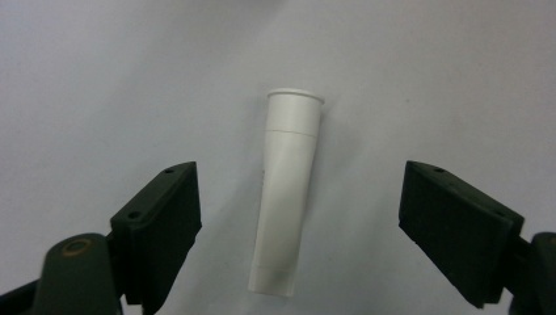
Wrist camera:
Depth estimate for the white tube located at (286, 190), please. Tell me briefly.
Along the camera's viewing axis, the white tube located at (286, 190) is 129 mm out.
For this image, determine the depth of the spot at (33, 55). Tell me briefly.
The z-distance from the camera to the spot at (33, 55) is 156 mm.
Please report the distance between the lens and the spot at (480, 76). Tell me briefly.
Measured from the camera, the spot at (480, 76) is 150 mm away.
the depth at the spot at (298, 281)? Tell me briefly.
Measured from the camera, the spot at (298, 281) is 145 mm away.
